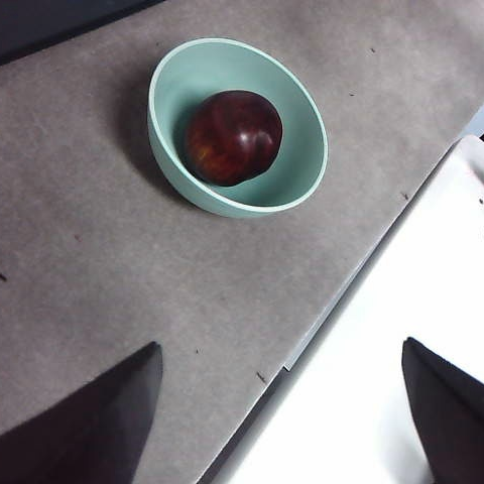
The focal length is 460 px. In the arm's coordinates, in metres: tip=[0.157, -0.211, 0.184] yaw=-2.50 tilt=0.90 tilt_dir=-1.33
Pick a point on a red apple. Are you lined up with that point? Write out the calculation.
Red apple: at (234, 130)
Spot straight below the gripper: (156, 412)
Error right in the image ≈ 0.015 m
Error up in the image ≈ 0.156 m
Image right, in the arm's axes = (cos(yaw), sin(yaw)) = (cos(-2.50), sin(-2.50)) = (-0.801, -0.598)
Image up, in the arm's axes = (-sin(yaw), cos(yaw)) = (0.598, -0.801)
Move = error right · image right + error up · image up = 0.015 · (-0.801, -0.598) + 0.156 · (0.598, -0.801) = (0.081, -0.134) m
Target = tip + move = (0.157, -0.211) + (0.081, -0.134) = (0.238, -0.345) m
Length of the move = √(0.081² + (-0.134)²) = 0.157 m
Lined up (within 0.02 m)? 0.157 ≥ 0.02, so no
